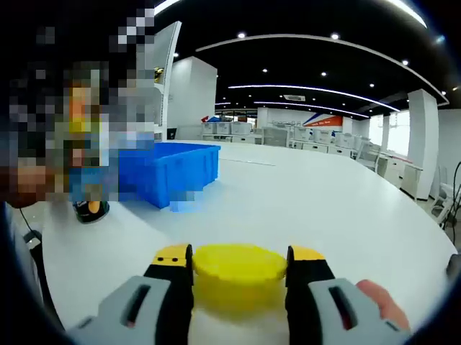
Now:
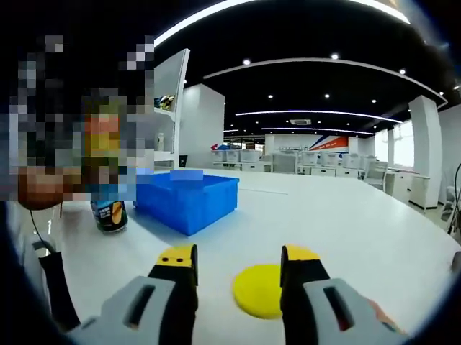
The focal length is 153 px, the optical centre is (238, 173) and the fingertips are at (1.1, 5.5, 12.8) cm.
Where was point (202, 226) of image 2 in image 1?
[178, 197]
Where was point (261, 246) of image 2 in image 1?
[242, 221]
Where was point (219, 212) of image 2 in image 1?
[199, 183]
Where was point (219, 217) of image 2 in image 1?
[197, 188]
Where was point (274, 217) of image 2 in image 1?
[257, 189]
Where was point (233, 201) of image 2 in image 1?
[214, 170]
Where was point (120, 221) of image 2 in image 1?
[98, 210]
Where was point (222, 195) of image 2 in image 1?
[201, 164]
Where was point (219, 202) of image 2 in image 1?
[198, 171]
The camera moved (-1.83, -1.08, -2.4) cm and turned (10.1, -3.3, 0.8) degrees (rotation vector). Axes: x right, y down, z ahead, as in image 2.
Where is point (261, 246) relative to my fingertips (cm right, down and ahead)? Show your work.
Same point in image 1: (242, 221)
Lens distortion: too large to triangulate
Estimated depth ≈ 19.7 cm
Right of the camera ≈ 3.2 cm
Down from the camera ≈ 10.5 cm
Offset = (right, down, depth) - fingertips = (3.2, 10.5, 19.7) - (1.1, 5.5, 12.8) = (2.1, 5.0, 6.9) cm
Between the fingers? no
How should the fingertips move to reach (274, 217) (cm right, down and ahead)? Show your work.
Same point in image 1: (257, 189)
Lens distortion: small
Without the rotation = (257, 189) rotated by (-10.1, 3.3, -0.8) degrees = (267, 217)
Shift in x = 267 - 274 = -7 px, too small to triangulate
Estimated depth ≈ 30.3 cm
Right of the camera ≈ 7.5 cm
Down from the camera ≈ 9.2 cm
Offset = (right, down, depth) - fingertips = (7.5, 9.2, 30.3) - (1.1, 5.5, 12.8) = (6.4, 3.7, 17.5) cm
Between the fingers? no
